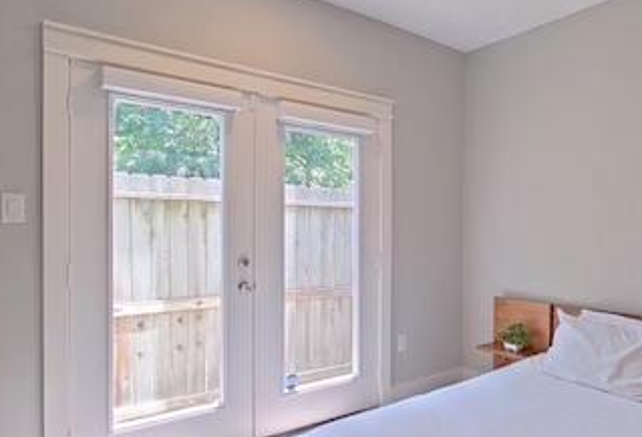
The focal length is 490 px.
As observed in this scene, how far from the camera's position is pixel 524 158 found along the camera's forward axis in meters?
3.35

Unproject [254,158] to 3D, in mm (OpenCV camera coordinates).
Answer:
(-354, -335, 2843)

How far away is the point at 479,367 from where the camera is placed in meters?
3.65

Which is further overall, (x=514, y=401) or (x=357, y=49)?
(x=357, y=49)

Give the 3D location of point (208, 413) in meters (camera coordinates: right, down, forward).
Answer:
(-0.59, 1.05, 2.68)

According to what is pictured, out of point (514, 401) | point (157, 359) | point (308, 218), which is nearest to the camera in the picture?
point (514, 401)

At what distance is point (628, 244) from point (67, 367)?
3.02 m

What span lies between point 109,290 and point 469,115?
2791mm

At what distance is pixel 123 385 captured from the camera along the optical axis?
8.17 ft

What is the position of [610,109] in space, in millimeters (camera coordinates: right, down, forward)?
(1770, -656, 2844)

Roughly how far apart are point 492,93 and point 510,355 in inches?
74.7

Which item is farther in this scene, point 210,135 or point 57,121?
point 210,135

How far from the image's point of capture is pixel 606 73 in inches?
113

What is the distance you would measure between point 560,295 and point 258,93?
2.28m

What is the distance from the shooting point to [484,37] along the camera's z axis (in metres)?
3.51

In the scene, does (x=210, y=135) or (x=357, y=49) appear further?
(x=357, y=49)

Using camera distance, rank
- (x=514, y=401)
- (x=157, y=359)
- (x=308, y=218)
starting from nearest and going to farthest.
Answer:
(x=514, y=401) → (x=157, y=359) → (x=308, y=218)

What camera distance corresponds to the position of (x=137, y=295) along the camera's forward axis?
8.32 feet

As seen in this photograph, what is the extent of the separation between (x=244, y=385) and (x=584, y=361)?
1.84m

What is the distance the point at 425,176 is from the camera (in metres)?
3.58

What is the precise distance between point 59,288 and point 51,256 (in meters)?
0.15

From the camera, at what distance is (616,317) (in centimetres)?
258

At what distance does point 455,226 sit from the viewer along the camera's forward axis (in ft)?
12.3
